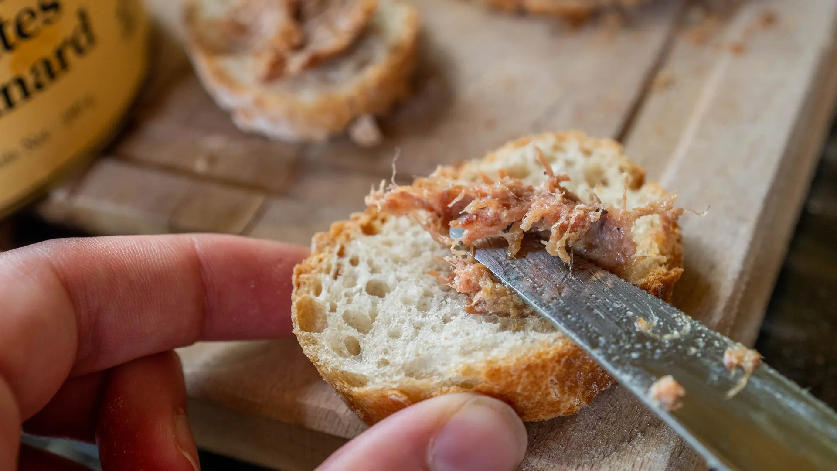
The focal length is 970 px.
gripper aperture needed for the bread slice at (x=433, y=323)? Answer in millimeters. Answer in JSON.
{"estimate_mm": 45}
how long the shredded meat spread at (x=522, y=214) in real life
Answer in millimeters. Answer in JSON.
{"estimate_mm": 51}
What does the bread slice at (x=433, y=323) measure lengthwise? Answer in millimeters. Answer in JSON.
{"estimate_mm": 69}
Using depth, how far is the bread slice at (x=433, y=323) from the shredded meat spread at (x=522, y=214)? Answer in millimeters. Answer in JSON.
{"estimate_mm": 24}
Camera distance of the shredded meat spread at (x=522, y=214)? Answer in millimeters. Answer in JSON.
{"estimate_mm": 162}
